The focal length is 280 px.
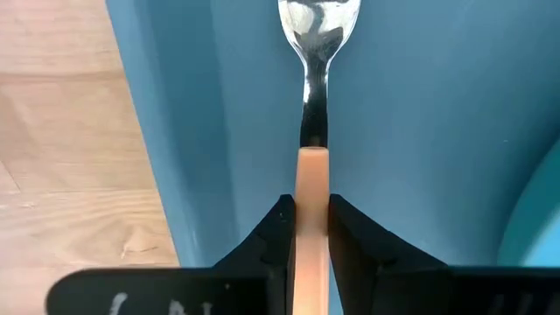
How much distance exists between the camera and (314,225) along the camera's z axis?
0.095m

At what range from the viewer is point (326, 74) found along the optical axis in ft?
0.286

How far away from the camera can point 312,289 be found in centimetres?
9.8

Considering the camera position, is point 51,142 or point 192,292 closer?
point 192,292

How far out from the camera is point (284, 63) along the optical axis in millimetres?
95

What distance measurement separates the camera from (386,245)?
6.5cm

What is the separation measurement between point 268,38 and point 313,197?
0.054 meters

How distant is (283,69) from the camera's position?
9.6cm

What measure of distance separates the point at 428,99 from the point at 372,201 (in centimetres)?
4.9

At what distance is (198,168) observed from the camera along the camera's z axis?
0.115 metres

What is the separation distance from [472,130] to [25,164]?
0.591ft

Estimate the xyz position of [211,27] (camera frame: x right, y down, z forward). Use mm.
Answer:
(-22, -42, 89)

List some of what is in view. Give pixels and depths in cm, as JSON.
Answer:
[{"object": "orange-handled fork", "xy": [312, 104], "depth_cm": 9.1}]

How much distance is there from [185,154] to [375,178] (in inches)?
3.10

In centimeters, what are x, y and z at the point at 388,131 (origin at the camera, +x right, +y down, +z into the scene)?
(4.1, -1.1, 10.9)

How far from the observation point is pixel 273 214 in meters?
0.084

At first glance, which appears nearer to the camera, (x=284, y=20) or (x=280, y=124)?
(x=284, y=20)

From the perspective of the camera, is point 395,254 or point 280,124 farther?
point 280,124
